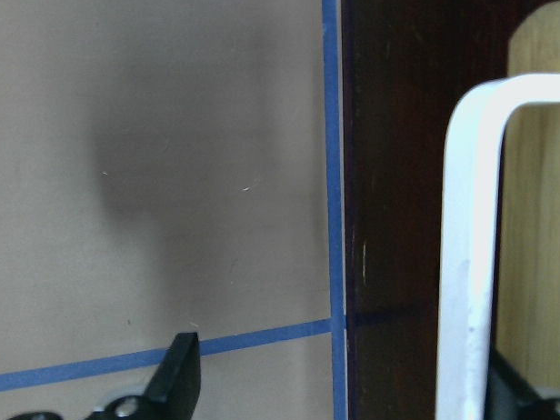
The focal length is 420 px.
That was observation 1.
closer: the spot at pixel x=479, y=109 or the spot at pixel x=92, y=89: spot at pixel x=479, y=109
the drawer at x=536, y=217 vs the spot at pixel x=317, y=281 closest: drawer at x=536, y=217
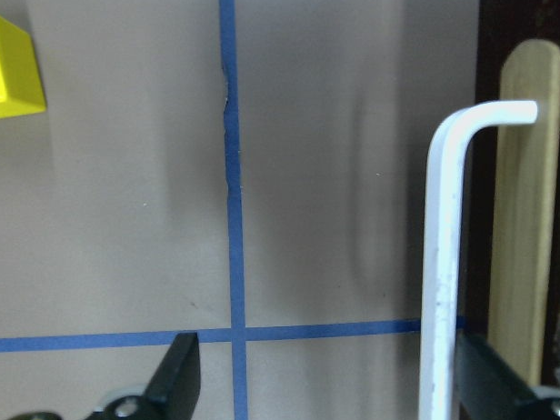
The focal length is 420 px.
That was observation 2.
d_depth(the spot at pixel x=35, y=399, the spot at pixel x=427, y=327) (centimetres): 13
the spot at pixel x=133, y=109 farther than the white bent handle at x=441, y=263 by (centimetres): 13
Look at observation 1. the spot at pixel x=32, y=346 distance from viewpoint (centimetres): 23
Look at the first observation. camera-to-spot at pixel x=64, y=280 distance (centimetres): 23
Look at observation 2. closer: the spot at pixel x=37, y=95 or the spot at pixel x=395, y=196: spot at pixel x=37, y=95
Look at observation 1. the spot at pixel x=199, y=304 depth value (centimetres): 26
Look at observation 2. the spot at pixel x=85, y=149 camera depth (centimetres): 27
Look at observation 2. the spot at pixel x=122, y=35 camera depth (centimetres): 27
